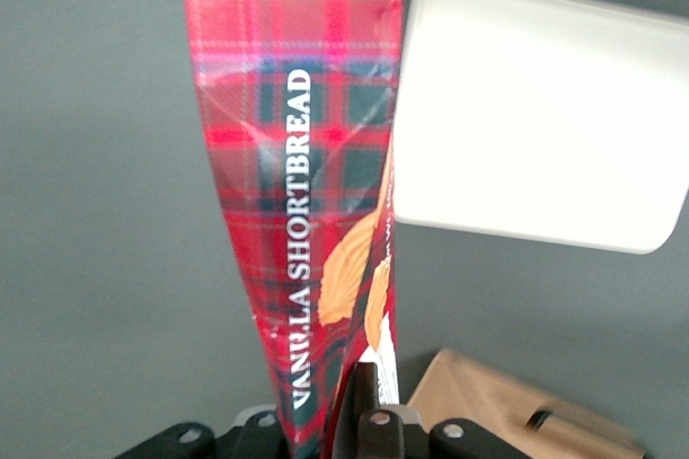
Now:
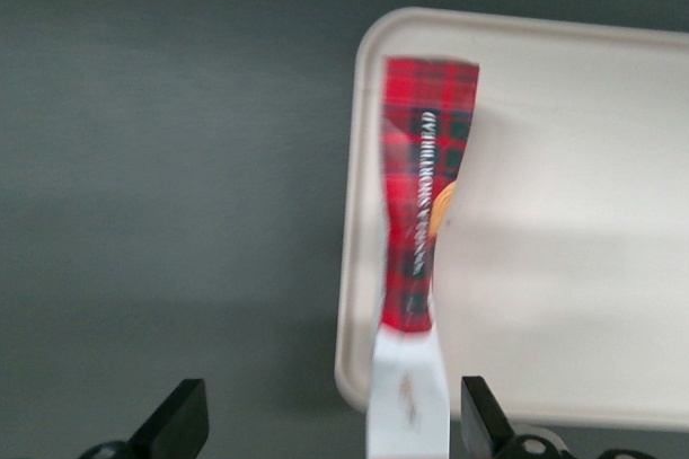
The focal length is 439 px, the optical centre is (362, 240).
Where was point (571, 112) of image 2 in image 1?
[532, 43]
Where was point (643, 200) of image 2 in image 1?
[569, 101]
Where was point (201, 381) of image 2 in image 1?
on the gripper
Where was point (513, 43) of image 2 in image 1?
out of view
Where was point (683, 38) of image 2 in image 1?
[598, 4]
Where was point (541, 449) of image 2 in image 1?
on the gripper
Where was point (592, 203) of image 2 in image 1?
[540, 101]
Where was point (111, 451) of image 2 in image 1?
on the gripper
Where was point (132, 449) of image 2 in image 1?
on the gripper
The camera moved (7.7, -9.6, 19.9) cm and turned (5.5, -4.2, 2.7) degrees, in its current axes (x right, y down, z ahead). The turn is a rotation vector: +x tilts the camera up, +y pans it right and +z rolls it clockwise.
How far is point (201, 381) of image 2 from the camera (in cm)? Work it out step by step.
Same point in image 1: it moves with the camera, so can't triangulate
Depth by eye ≈ 14.7 cm
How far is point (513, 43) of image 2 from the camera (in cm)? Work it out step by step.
Same point in image 1: out of view, so can't triangulate
Depth by eye ≈ 26.9 cm
